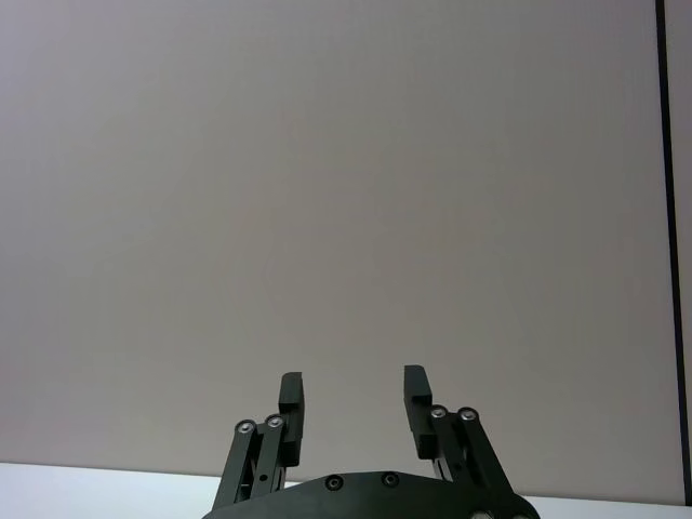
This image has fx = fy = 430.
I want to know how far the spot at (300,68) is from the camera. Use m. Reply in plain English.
Relative to the camera, the spot at (300,68) sits at a depth of 0.291 meters.

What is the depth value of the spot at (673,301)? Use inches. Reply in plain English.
Relative to the camera, the spot at (673,301) sits at a depth of 10.2 inches.

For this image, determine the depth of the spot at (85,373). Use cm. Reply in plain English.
The spot at (85,373) has a depth from the camera of 47.9 centimeters.

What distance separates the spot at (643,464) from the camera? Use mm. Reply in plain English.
Along the camera's viewing axis, the spot at (643,464) is 299 millimeters out.

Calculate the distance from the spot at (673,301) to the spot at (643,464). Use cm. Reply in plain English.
The distance separating the spot at (673,301) and the spot at (643,464) is roughly 12.6 centimeters.

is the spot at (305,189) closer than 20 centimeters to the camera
No.

